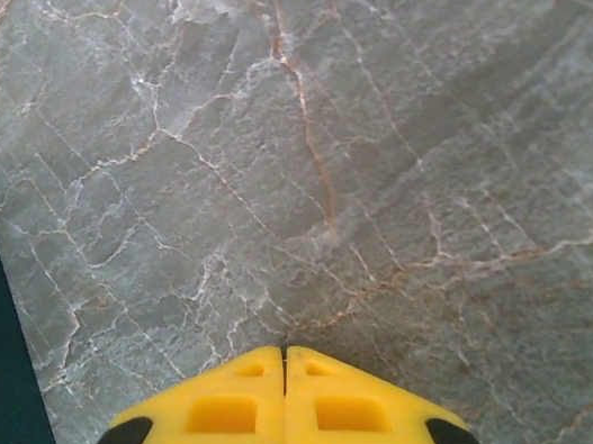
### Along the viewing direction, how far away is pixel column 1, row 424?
116 mm

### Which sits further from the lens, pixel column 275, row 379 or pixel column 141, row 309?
pixel column 141, row 309

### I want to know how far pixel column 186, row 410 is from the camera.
68 mm

